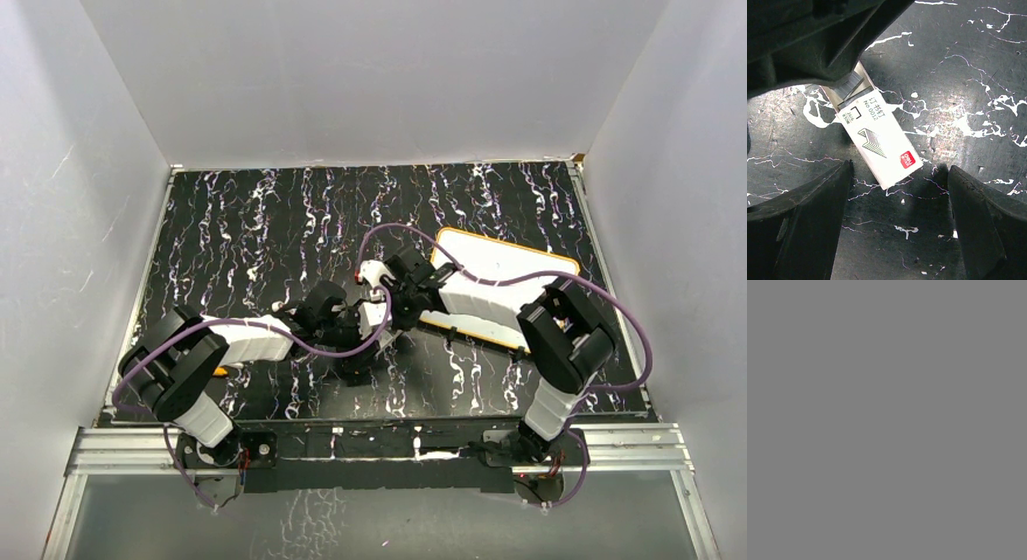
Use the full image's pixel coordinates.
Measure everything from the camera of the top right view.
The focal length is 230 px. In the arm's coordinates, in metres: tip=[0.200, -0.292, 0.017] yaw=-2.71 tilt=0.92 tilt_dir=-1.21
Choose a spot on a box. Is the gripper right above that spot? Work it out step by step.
Box: pixel (879, 140)
Going straight down, the gripper lands at: (897, 170)
Error right in the image ≈ -0.013 m
Error up in the image ≈ 0.018 m
Image right, in the arm's axes = (cos(yaw), sin(yaw)) = (cos(-2.71), sin(-2.71)) = (-0.908, -0.418)
Image up, in the arm's axes = (-sin(yaw), cos(yaw)) = (0.418, -0.908)
Move = error right × image right + error up × image up = -0.013 × (-0.908, -0.418) + 0.018 × (0.418, -0.908) = (0.019, -0.011) m
Target = tip + move = (0.200, -0.292) + (0.019, -0.011) = (0.219, -0.303) m
Length of the move = √(0.019² + (-0.011)²) = 0.022 m
Lined up (within 0.02 m)? 0.022 ≥ 0.02, so no
